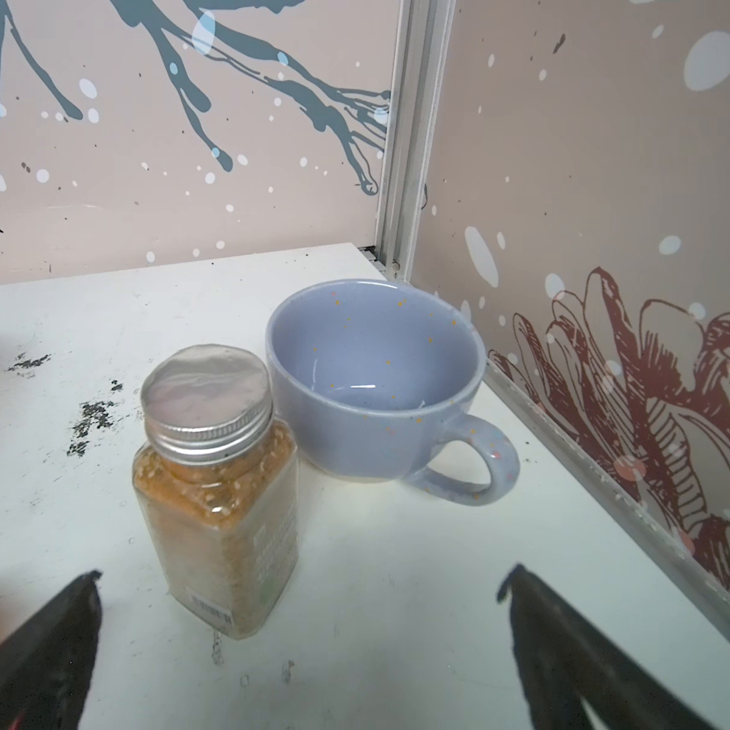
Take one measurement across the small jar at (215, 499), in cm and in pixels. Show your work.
Real size ~ 11.6 cm
Edges: (215, 345), (215, 628)
Size in pixels = 628 - 345 = 283 px
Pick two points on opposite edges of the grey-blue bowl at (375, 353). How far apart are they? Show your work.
Real size ~ 11.4 cm
Edges: (375, 478), (417, 289)
Size in pixels = sqrt((417 - 375)**2 + (478 - 289)**2) = 194 px
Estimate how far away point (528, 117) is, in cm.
31.3
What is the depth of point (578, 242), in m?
0.29
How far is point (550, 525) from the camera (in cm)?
22.5
